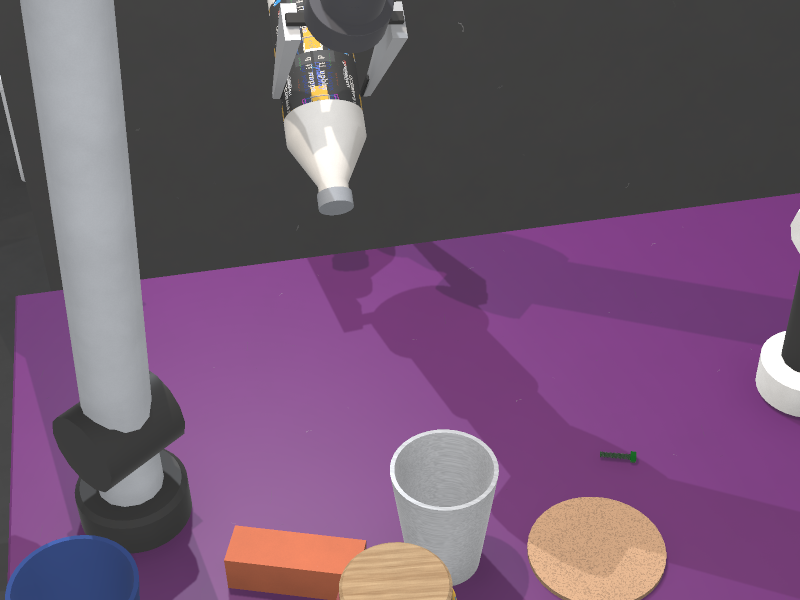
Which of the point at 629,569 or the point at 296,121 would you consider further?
the point at 296,121

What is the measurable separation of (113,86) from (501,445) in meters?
0.46

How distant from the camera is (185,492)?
3.288 ft

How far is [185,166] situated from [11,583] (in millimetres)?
728

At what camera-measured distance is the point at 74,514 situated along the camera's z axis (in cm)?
102.8

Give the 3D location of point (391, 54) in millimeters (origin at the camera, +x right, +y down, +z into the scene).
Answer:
(-7, -200, 1144)

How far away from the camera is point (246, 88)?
145.9cm

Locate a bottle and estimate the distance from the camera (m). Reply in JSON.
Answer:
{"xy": [322, 115], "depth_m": 1.179}

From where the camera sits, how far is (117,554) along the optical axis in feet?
2.87

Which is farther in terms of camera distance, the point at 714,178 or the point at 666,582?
the point at 714,178

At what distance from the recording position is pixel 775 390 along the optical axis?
108.4 centimetres

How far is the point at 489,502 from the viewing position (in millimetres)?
927

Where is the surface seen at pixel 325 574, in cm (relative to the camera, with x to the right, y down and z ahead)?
(-5.0, 18.6, 94.8)

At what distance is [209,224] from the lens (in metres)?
1.56

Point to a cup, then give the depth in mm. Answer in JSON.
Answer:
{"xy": [445, 483], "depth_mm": 982}

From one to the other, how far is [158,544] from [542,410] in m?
0.32

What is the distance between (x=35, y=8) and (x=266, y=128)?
2.593 feet

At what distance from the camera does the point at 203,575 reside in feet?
3.23

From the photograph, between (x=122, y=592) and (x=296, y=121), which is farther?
(x=296, y=121)
